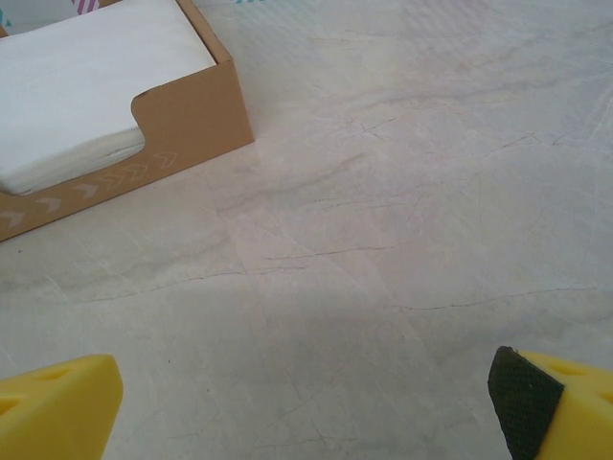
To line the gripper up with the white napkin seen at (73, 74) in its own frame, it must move 0.056 m up.
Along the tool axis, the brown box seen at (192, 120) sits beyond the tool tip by 0.157 m.
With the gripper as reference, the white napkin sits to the left.
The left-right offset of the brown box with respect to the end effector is 0.066 m to the left.
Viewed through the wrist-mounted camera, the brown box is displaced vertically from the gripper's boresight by 0.034 m up.
